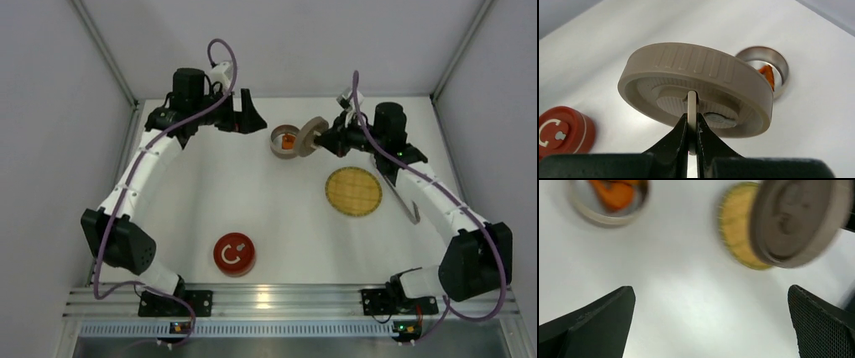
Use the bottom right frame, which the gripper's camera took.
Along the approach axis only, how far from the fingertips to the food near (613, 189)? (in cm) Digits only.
25.0
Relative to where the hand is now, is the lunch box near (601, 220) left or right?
left
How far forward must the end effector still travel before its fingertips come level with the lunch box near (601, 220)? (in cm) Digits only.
19.5
